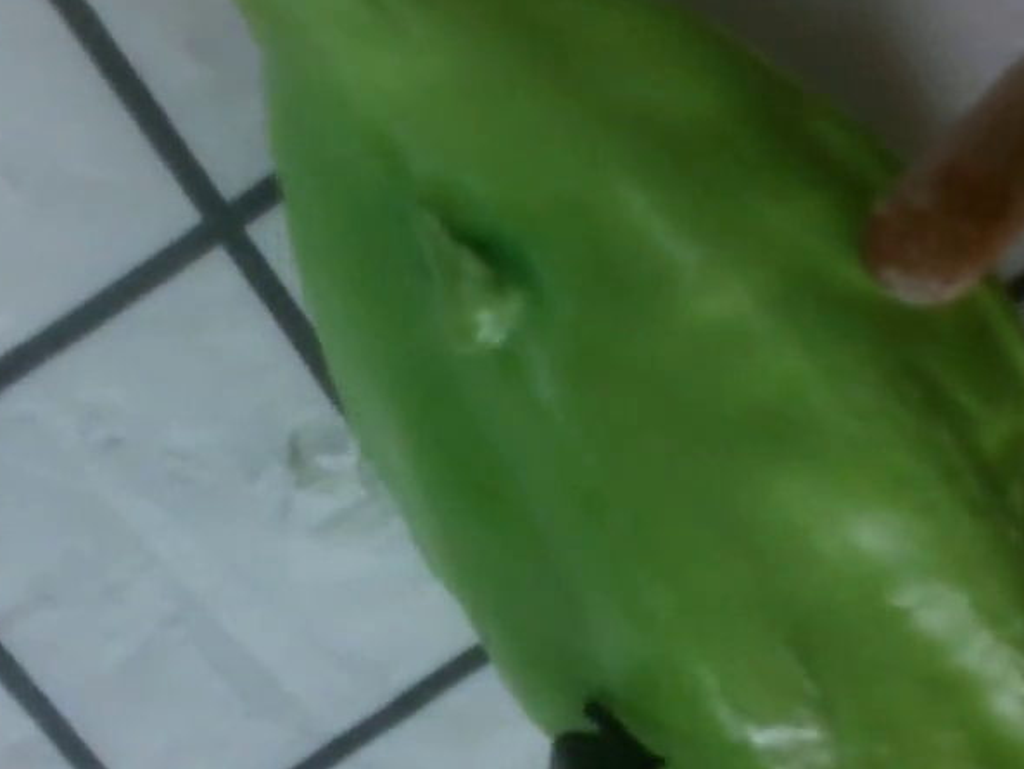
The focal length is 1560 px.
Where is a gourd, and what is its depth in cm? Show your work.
Position in the image: (741, 470)
Edges: (487, 649), (1021, 330)
Size in pixels = sqrt((1021 - 487)^2 + (649 - 330)^2) = 622 px
Actual size: about 4.3 cm
Distance = focal length * actual size / size in pixels = 1560 * 4.3 / 622 = 10.8 cm
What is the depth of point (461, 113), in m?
0.095
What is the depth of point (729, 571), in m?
0.100
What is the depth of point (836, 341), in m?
0.097
